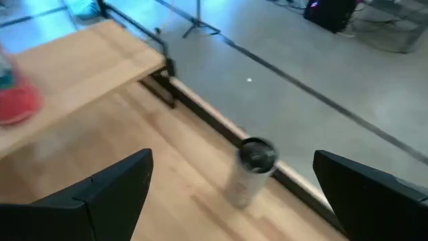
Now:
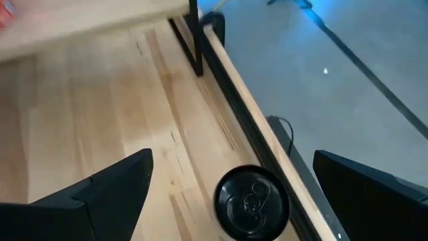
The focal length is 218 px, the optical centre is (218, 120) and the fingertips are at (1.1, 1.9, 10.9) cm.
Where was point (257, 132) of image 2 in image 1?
[230, 131]
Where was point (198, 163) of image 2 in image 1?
[200, 167]
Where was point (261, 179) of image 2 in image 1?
[257, 145]
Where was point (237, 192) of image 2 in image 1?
[243, 161]
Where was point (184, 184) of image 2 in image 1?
[196, 184]
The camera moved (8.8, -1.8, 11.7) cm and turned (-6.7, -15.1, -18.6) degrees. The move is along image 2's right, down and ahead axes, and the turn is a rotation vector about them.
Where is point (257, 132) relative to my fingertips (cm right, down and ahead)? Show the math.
Same point in image 1: (230, 131)
Lens distortion: small
With the camera's turn undone = (230, 131) rotated by (6.7, 15.1, 18.6) degrees = (289, 119)
Parallax in x = 289 - 257 = 32 px
Pixels from centre = 289 - 218 = 71 px
Depth = (focal length × move right - pixels from centre × move ahead) / parallax = (218 × 8.8 - 71 × 11.7) / 32 = (1918.4 - 830.7) / 32 = 1087.7 / 32 = 34.0 cm
Right of the camera = (x - centre x) × depth / focal length = (257 - 218) × 34.0 / 218 = 6.1 cm
Down from the camera = (y - centre y) × depth / focal length = (132 - 120) × 34.0 / 218 = 1.9 cm
From the fingertips = (right, down, depth) - fingertips = (6.1, 1.9, 34.0) - (1.1, 1.9, 10.9) = (5.0, 0.0, 23.1) cm
Is that point where the fingertips would close? no
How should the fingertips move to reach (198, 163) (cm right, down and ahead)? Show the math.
Same point in image 1: (200, 167)
Lens distortion: small
With the camera's turn undone = (200, 167) rotated by (6.7, 15.1, 18.6) degrees = (247, 143)
Parallax in x = 247 - 198 = 49 px
Pixels from centre = 247 - 218 = 29 px
Depth = (focal length × move right - pixels from centre × move ahead) / parallax = (218 × 8.8 - 29 × 11.7) / 49 = (1918.4 - 339.3) / 49 = 1579.1 / 49 = 32.2 cm
Right of the camera = (x - centre x) × depth / focal length = (198 - 218) × 32.2 / 218 = -3.0 cm
Down from the camera = (y - centre y) × depth / focal length = (163 - 120) × 32.2 / 218 = 6.4 cm
From the fingertips = (right, down, depth) - fingertips = (-3.0, 6.4, 32.2) - (1.1, 1.9, 10.9) = (-4.1, 4.5, 21.3) cm
Is that point where the fingertips would close? no
